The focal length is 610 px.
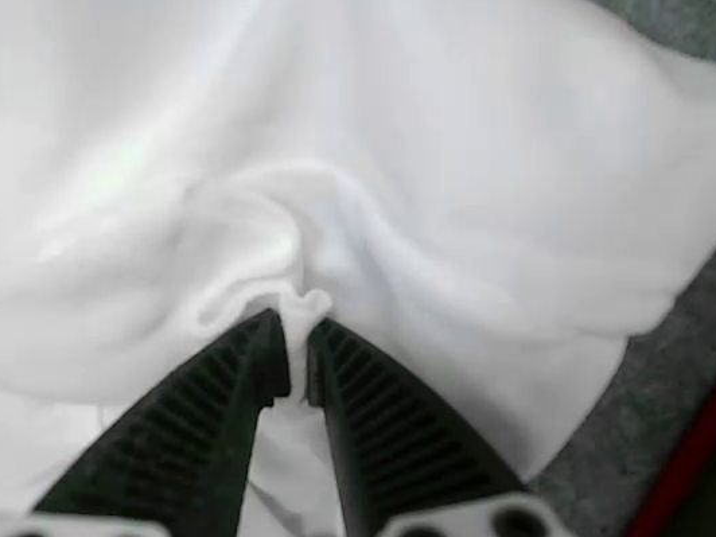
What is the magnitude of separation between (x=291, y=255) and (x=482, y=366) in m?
0.044

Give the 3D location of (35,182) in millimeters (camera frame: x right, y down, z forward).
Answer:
(-60, -16, 112)

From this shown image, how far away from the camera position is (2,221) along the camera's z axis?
113 millimetres

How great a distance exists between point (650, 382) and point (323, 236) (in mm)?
76

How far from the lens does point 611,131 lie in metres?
0.113

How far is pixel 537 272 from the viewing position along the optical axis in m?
0.118

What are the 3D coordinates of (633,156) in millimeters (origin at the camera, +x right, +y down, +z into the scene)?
(50, -20, 114)

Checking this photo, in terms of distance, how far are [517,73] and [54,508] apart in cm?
10.0

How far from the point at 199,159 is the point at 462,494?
0.238ft

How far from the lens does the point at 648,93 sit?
0.111 metres

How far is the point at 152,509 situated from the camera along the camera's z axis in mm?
82

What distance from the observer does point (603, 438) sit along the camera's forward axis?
0.446 feet

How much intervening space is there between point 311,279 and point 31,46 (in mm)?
66

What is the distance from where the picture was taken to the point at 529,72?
0.110 metres

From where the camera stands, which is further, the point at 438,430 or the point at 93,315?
the point at 93,315

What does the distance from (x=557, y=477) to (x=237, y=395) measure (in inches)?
3.04

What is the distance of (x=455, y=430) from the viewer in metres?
0.095

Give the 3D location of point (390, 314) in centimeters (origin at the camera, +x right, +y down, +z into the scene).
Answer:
(0.7, 0.9, 12.2)

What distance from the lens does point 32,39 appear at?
0.346 ft

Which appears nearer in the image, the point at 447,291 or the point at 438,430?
the point at 438,430
